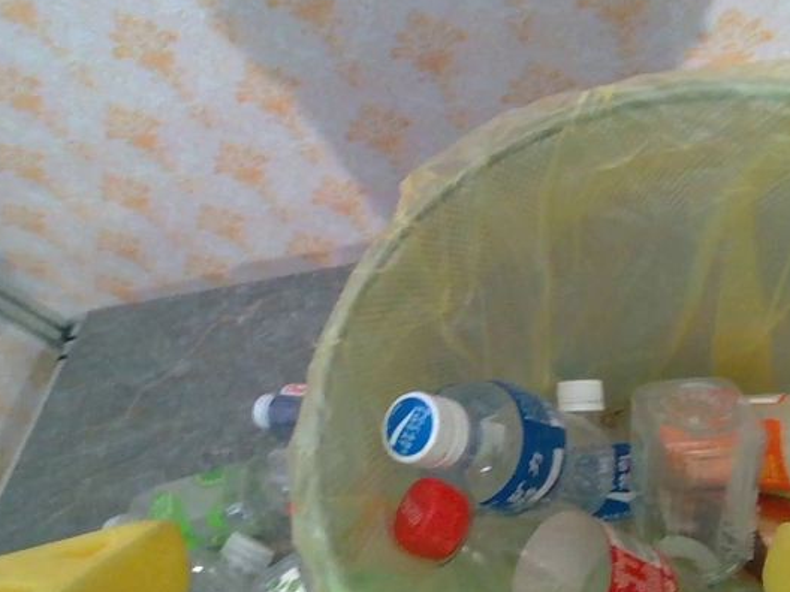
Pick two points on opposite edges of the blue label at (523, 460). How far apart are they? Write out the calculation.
Real size ≈ 5.5 cm
Endpoints: (518, 511), (531, 395)
Apparent size = √((531 − 518)² + (511 − 395)²) = 117 px
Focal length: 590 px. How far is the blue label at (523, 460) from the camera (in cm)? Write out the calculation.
Depth = focal length × real size / apparent size = 590 × 5.5 / 117 = 27.7 cm
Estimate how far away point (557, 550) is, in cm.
25.2
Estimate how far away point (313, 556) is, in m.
0.187
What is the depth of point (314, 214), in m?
0.602
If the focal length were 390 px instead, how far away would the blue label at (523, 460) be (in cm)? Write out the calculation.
Depth = focal length × real size / apparent size = 390 × 5.5 / 117 = 18.3 cm
